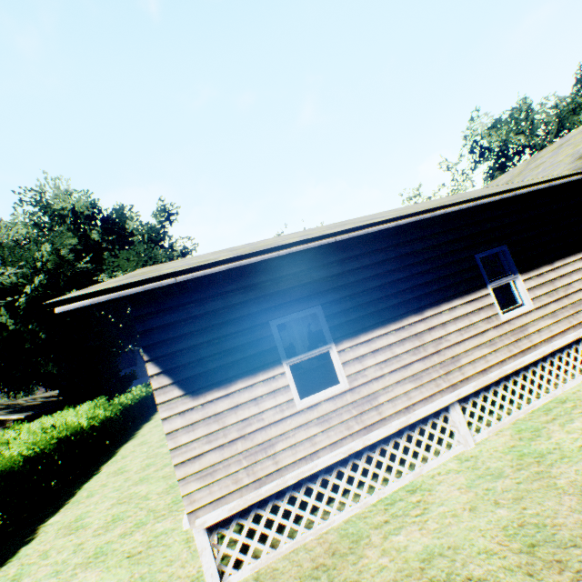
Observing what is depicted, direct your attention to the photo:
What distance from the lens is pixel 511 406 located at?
6.74m

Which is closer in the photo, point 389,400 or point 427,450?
point 389,400

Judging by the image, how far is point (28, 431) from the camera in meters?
20.1

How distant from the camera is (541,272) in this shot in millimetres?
7086

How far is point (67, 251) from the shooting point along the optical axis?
2962cm

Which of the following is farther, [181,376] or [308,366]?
[308,366]

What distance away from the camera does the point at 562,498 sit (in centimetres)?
392

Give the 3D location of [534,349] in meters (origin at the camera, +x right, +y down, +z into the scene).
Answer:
(5.47, 1.32, 6.55)

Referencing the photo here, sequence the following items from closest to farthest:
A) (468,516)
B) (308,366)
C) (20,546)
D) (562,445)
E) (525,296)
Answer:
(468,516) < (562,445) < (525,296) < (20,546) < (308,366)

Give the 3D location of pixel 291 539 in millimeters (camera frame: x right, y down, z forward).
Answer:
(7, 4010, 4691)

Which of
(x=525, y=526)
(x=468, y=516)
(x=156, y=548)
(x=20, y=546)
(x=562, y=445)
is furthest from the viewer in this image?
(x=20, y=546)

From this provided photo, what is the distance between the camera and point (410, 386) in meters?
5.63

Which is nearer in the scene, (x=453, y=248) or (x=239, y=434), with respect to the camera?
(x=239, y=434)

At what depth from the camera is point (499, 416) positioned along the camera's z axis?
6449 mm

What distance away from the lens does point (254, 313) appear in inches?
204

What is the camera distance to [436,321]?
6.07m

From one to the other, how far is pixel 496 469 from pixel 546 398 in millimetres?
2784

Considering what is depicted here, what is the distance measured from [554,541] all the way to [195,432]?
189 inches

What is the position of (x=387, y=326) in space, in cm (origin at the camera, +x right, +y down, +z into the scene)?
(192, 70, 578)

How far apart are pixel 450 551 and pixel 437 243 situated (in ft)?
17.5

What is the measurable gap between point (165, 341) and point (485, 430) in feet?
21.2

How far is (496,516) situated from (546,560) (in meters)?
0.78

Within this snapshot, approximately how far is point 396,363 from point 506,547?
9.16ft
